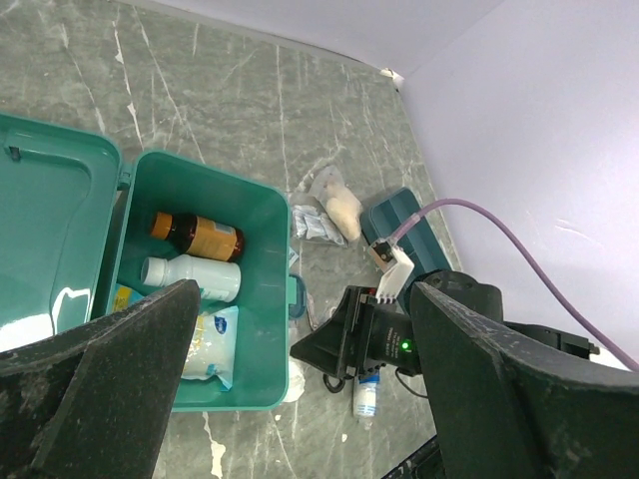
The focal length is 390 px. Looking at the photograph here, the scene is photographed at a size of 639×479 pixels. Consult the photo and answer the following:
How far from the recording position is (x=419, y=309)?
13.6 centimetres

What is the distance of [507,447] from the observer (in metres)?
0.07

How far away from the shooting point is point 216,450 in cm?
41.0

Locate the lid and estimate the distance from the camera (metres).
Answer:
(305,289), 0.414 metres

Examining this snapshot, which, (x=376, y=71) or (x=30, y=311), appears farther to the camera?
(x=376, y=71)

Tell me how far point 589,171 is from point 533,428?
782 millimetres

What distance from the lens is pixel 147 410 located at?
0.11m

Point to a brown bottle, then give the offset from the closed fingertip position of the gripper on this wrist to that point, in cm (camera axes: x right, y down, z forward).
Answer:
[201, 237], offset (-13.0, -2.4, 27.8)

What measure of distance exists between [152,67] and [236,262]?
11.24 inches

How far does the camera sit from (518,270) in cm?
79.6

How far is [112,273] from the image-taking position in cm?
28.9

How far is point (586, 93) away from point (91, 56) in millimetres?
776

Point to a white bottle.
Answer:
(191,276)

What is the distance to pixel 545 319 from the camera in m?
0.77

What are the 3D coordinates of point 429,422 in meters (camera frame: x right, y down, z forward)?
(0.177, 0.287, 0.617)

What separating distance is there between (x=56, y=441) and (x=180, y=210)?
0.39 m

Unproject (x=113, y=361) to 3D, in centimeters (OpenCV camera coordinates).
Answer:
(-4.7, 2.7, 8.9)

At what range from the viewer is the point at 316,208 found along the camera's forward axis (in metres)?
0.61

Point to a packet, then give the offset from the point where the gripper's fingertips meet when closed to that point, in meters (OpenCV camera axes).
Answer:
[208,344], offset (-0.116, 0.088, 0.255)

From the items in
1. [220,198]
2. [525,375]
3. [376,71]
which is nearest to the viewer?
[525,375]

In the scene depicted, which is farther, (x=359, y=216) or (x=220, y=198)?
(x=359, y=216)
